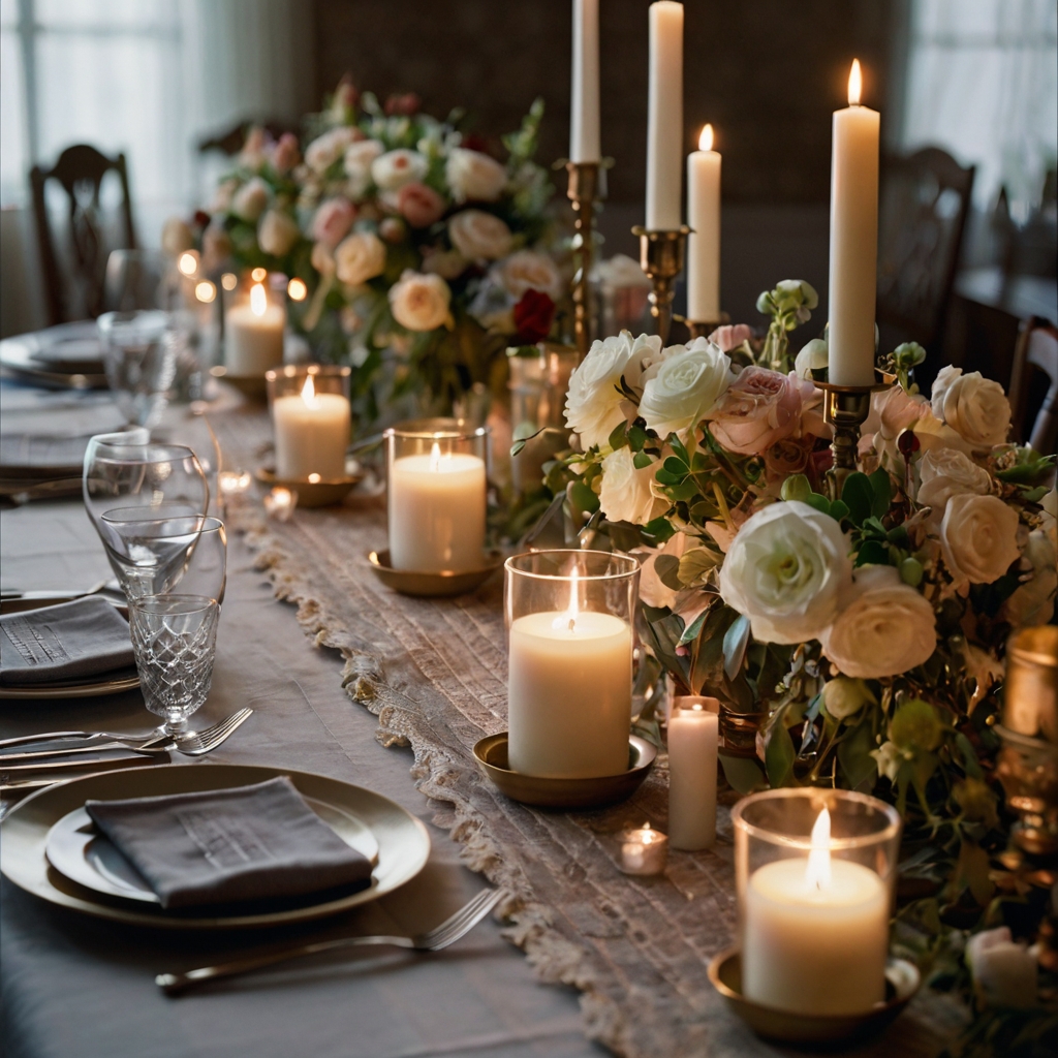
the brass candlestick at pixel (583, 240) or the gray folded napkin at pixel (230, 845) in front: the gray folded napkin
